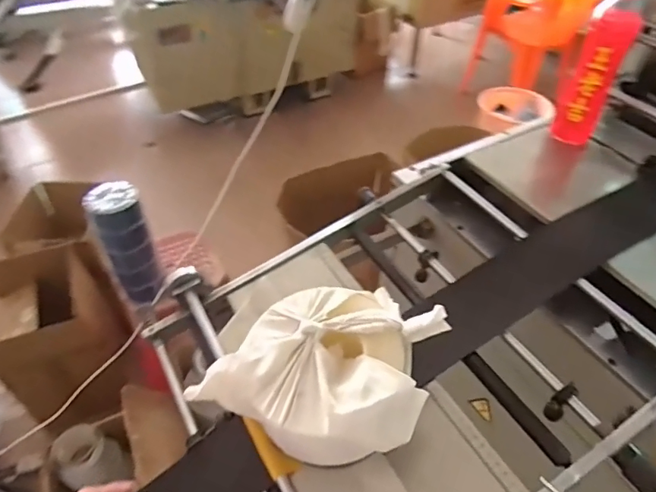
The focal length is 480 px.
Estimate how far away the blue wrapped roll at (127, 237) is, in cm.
116.2
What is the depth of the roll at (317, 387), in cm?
46.8
